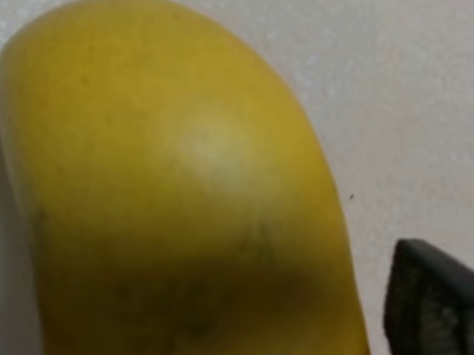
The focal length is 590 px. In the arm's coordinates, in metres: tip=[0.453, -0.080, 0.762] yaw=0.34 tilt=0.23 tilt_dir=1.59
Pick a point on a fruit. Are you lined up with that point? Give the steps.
Fruit: pixel (172, 195)
Going straight down, the gripper lands at: (176, 285)
Gap right in the image ≈ -0.004 m
Gap up in the image ≈ 0.027 m
Image right, in the arm's axes = (cos(yaw), sin(yaw)) = (cos(0.34), sin(0.34)) = (0.943, 0.333)
Image up, in the arm's axes = (-sin(yaw), cos(yaw)) = (-0.333, 0.943)
Move = gap right × image right + gap up × image up = -0.004 × (0.943, 0.333) + 0.027 × (-0.333, 0.943) = (-0.013, 0.024) m
Goal = tip + move = (0.453, -0.080) + (-0.013, 0.024) = (0.440, -0.056) m
Distance to move = √((-0.013)² + 0.024²) = 0.027 m
Lined up (within 0.02 m)? 0.027 ≥ 0.02, so no
